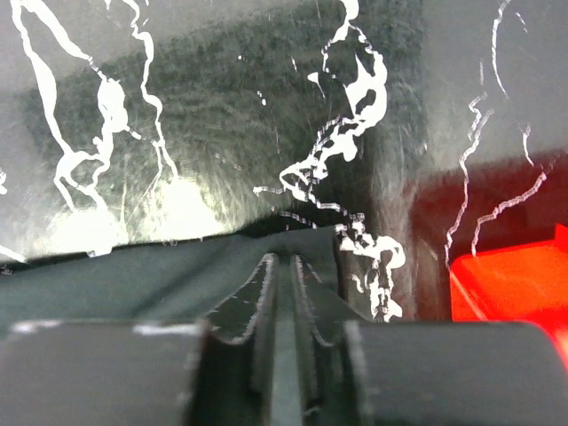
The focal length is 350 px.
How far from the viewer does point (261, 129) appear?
0.479 ft

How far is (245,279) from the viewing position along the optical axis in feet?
0.373

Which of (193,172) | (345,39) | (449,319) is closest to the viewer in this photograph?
(345,39)

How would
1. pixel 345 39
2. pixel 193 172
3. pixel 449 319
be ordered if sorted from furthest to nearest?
pixel 449 319 → pixel 193 172 → pixel 345 39

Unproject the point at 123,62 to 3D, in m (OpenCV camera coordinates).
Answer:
(-0.066, -0.062, 0.139)

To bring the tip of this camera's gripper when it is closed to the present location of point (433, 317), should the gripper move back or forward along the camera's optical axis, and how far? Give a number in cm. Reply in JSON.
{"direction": "forward", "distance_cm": 2.5}

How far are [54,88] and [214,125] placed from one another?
2.70 inches

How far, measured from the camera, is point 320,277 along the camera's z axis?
0.375ft

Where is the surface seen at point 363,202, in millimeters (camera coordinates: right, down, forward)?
(34, -6, 155)

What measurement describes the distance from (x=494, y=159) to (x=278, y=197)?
0.094 m

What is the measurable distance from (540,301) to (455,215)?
47 millimetres

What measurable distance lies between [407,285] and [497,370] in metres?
0.145

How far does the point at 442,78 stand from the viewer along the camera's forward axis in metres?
0.136

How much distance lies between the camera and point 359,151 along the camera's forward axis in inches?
5.79

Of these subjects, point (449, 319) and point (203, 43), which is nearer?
point (203, 43)

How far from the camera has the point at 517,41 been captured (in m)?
0.130

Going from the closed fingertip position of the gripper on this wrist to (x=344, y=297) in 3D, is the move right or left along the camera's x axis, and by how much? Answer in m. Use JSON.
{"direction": "right", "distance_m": 0.018}

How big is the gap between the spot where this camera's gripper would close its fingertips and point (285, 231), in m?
0.018

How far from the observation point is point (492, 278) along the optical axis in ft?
0.468

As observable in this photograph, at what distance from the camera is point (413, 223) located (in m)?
0.157

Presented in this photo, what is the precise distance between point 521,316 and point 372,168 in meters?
0.077

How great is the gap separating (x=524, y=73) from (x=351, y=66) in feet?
0.219

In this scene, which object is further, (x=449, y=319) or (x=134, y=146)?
(x=449, y=319)

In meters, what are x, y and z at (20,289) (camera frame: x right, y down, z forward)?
(-0.135, 0.037, 0.173)

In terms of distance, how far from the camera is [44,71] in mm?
142

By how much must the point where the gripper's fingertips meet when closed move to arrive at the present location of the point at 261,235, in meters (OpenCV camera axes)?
(-0.010, -0.011, 0.014)
